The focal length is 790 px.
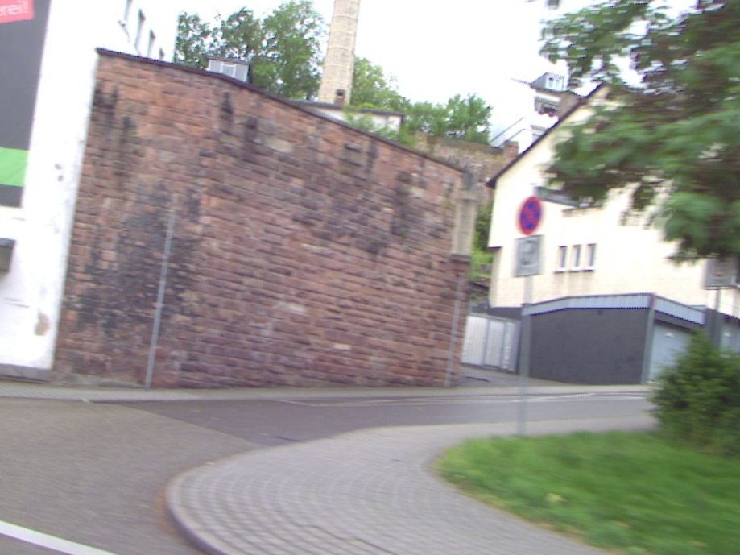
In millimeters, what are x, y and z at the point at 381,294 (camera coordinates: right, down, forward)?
(267, 446, 21418)

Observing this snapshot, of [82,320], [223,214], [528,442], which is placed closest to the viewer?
[528,442]

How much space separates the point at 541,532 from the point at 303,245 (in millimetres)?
12981

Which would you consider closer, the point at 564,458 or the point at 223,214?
the point at 564,458

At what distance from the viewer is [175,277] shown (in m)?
17.9

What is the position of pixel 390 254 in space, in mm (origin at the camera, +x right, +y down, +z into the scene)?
(521, -566, 21631)

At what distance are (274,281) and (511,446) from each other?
1000cm

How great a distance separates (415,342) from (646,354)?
1099cm

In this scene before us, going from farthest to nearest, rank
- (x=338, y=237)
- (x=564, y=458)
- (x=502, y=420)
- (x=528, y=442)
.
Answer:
(x=338, y=237)
(x=502, y=420)
(x=528, y=442)
(x=564, y=458)

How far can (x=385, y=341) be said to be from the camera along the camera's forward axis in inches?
849

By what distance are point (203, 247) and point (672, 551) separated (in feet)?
42.6

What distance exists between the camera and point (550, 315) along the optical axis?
33.6 meters

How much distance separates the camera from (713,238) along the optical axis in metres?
7.53

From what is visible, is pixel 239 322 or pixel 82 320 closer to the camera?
pixel 82 320

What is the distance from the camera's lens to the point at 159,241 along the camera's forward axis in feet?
58.8

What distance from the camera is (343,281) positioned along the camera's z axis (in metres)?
20.6

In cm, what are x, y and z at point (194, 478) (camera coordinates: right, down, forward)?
(-180, 198, 789)

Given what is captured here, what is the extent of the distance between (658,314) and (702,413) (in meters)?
16.7

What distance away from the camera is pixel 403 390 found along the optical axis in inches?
847

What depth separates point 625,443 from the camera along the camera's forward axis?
12714mm

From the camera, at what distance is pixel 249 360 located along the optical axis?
18.9 metres

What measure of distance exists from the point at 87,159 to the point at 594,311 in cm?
2034
